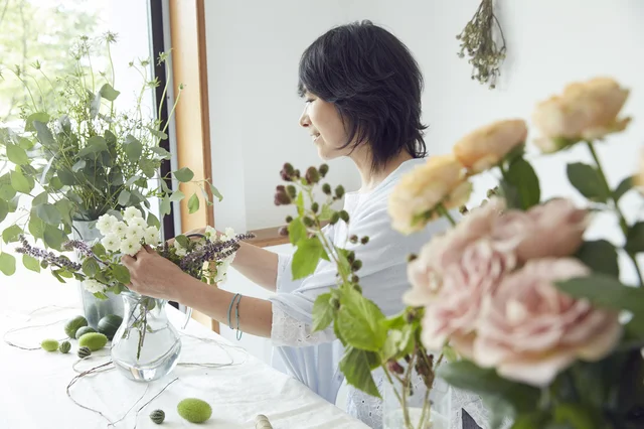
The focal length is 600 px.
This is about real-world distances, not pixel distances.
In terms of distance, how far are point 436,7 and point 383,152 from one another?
4.17 feet

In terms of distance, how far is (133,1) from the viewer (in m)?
2.28

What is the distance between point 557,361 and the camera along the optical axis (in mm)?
305

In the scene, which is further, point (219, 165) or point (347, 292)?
point (219, 165)

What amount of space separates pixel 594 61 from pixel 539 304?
6.31ft

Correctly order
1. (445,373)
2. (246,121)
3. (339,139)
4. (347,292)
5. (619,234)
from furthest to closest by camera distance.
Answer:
(246,121) > (619,234) > (339,139) > (347,292) > (445,373)

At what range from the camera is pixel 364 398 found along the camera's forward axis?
119cm

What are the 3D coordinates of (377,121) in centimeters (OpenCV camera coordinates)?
(13, -22, 142)

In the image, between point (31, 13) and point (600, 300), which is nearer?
point (600, 300)

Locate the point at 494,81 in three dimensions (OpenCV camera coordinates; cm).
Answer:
(65, -51, 229)

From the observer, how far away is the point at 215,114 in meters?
2.28

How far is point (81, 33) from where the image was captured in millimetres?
2131

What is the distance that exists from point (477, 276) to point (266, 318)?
0.88 metres

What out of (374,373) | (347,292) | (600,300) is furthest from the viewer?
(374,373)

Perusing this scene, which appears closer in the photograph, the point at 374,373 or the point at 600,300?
the point at 600,300

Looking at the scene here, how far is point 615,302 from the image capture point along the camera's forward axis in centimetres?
32

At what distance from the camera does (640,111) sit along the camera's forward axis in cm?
189

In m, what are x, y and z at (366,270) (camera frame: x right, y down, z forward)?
(0.09, 0.11, 1.19)

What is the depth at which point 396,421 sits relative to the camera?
25.0 inches

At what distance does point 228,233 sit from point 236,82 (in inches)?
53.1

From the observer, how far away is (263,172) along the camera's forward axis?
2.56m

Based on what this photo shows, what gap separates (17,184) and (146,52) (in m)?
1.20

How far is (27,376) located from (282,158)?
5.15 feet
